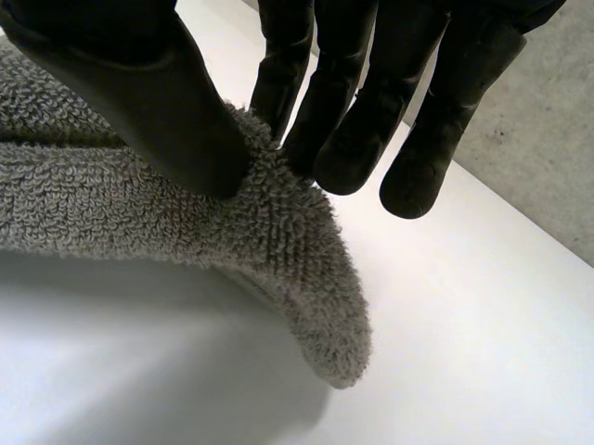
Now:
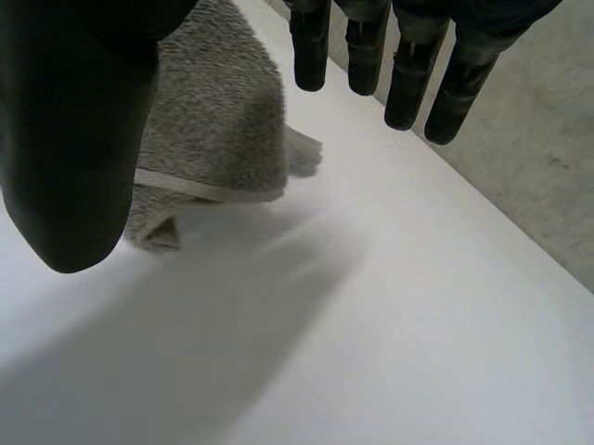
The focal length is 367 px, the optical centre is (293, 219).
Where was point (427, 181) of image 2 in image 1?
[495, 235]
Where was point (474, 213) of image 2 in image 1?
[550, 266]
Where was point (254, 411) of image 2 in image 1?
out of view
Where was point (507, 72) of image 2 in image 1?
[577, 113]
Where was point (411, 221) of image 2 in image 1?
[484, 291]
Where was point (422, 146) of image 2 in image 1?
[485, 192]
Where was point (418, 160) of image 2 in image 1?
[483, 211]
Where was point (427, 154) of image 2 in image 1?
[491, 200]
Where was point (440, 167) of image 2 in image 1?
[507, 214]
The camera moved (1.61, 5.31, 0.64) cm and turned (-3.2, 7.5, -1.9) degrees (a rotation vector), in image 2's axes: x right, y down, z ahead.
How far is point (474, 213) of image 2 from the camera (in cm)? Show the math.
Match in image 1: (550, 266)
Lens distortion: small
Corrected for the turn = (550, 266) rotated by (3.2, -7.5, 1.9) degrees = (482, 250)
Shift in y = 250 − 213 = 37 px
Pixels from centre = 250 − 219 = 31 px
Depth = (focal length × move down − pixels from centre × move ahead) ÷ shift = (367 × 5.31 − 31 × 0.64) ÷ 37 = (1948.77 − 19.84) ÷ 37 = 1928.93 ÷ 37 = 52.1 cm
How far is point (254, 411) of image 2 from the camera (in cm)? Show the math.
Match in image 1: out of view, so can't triangulate
Estimated depth ≈ 15.5 cm
